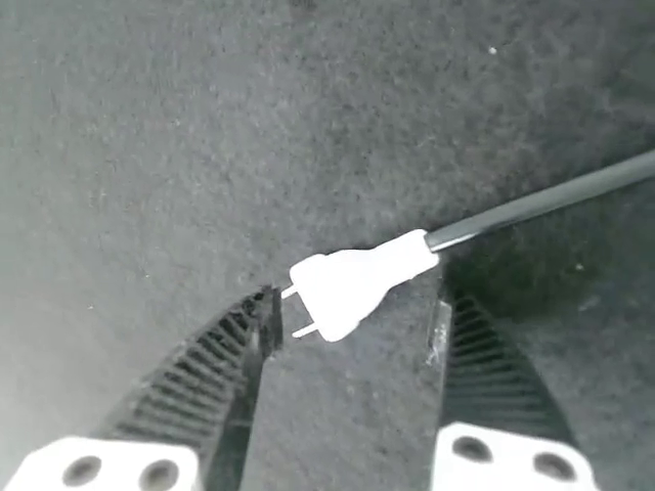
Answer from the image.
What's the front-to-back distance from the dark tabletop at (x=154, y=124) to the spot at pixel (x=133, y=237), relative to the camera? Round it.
3 centimetres.
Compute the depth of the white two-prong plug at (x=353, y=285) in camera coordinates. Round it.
13 centimetres.
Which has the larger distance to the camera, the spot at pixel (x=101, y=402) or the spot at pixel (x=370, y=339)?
The spot at pixel (x=101, y=402).
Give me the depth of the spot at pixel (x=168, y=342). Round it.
22 centimetres.
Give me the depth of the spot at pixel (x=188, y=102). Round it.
16 centimetres.
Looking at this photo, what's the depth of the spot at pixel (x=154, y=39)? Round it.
16 centimetres.
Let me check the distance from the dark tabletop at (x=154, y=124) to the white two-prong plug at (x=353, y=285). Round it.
10 centimetres.
